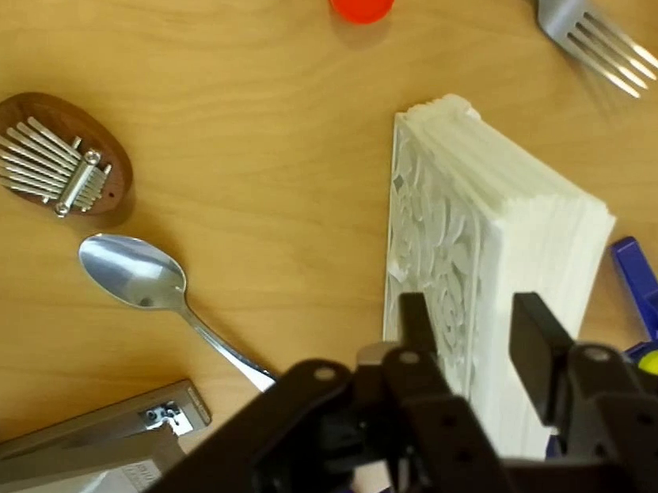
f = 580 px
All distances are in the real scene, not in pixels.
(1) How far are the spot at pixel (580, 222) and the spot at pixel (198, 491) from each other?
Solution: 13.6cm
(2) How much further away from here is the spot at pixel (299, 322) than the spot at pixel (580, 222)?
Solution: 20.1cm
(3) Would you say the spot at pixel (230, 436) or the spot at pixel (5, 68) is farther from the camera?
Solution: the spot at pixel (5, 68)
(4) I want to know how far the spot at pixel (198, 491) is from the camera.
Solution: 8.9cm
